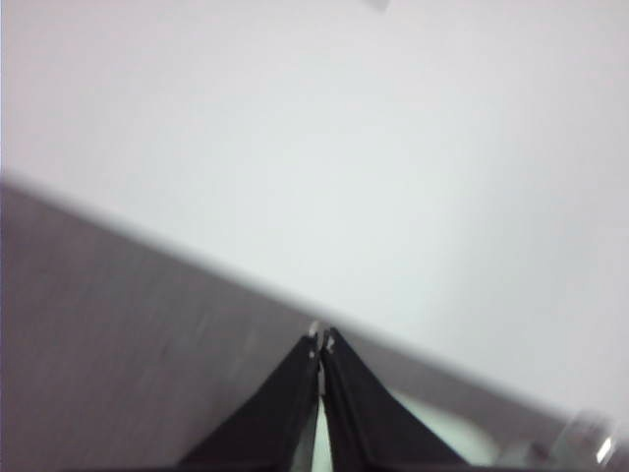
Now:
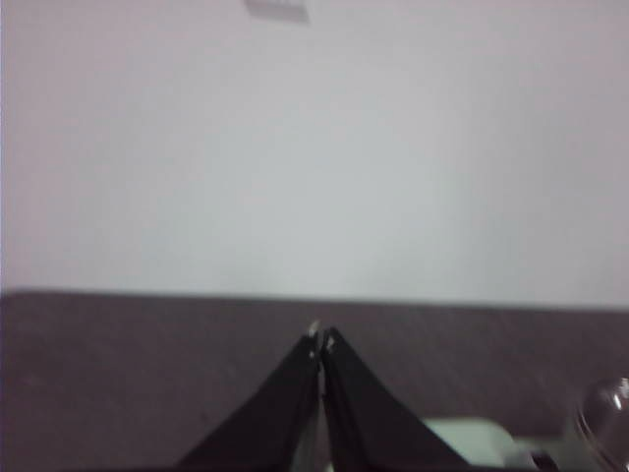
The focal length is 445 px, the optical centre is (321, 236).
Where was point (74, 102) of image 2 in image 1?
[144, 16]
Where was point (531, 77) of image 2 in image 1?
[557, 148]
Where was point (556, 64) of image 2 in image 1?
[581, 144]
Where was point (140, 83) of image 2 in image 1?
[212, 22]
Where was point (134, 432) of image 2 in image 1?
[93, 319]
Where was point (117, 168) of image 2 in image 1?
[158, 92]
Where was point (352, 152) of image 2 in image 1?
[380, 158]
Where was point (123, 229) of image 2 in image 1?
[138, 153]
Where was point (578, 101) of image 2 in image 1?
[591, 185]
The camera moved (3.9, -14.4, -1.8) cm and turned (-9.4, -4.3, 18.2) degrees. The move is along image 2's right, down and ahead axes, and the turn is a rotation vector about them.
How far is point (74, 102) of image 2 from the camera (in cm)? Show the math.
In image 1: (144, 16)
Lens distortion: small
With the camera's turn undone = (144, 16) rotated by (9.4, 4.3, -18.2) degrees = (93, -5)
Parallax in y = -5 - 102 = -107 px
Pixels from centre = -5 - 236 = -241 px
Depth = (focal length · move down - pixels from centre · move ahead) / parallax = (445 · (-14.4) - (-241) · (-1.8)) / (-107) = (-6408 - 433.8) / (-107) = -6841.8 / (-107) = 63.9 cm
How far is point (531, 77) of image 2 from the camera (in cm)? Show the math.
In image 1: (557, 148)
Lens distortion: small
With the camera's turn undone = (557, 148) rotated by (9.4, 4.3, -18.2) degrees = (561, -20)
Parallax in y = -20 - 77 = -97 px
Pixels from centre = -20 - 236 = -256 px
Depth = (focal length · move down - pixels from centre · move ahead) / parallax = (445 · (-14.4) - (-256) · (-1.8)) / (-97) = (-6408 - 460.8) / (-97) = -6868.8 / (-97) = 70.8 cm
